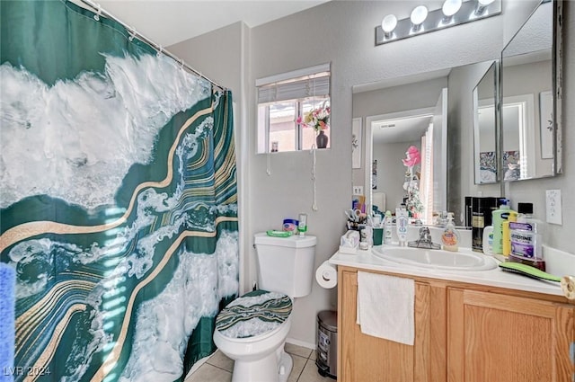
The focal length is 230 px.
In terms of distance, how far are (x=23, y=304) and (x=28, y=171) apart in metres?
0.44

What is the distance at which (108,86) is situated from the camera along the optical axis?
1.02 m

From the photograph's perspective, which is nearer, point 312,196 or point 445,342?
point 445,342

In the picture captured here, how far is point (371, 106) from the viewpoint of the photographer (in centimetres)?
154

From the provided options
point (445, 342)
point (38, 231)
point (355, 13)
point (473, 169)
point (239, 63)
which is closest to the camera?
point (38, 231)

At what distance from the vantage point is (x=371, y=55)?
1.53m

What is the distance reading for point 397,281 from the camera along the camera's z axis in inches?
40.5

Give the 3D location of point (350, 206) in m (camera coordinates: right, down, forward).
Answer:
(0.43, 0.10, 1.58)

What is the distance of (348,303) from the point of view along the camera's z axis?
1.14m

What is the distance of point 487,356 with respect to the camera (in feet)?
2.94

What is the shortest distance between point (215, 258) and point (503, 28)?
84.4 inches

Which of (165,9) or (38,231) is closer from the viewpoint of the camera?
(38,231)

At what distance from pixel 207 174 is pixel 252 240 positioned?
2.23 ft

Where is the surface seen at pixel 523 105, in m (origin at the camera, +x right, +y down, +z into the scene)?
(1.11, -0.40, 1.10)

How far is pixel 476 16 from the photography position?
129 cm

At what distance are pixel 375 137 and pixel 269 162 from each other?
2.63 feet

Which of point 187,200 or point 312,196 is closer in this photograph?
point 187,200

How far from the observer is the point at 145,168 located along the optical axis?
116cm

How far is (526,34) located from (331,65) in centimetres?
99

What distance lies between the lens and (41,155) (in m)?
0.81

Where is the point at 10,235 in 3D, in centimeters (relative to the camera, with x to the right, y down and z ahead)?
(-89, 14, 75)

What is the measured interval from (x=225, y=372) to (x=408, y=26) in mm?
2431

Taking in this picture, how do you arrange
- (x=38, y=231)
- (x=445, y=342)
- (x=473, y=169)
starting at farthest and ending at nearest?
(x=473, y=169), (x=445, y=342), (x=38, y=231)
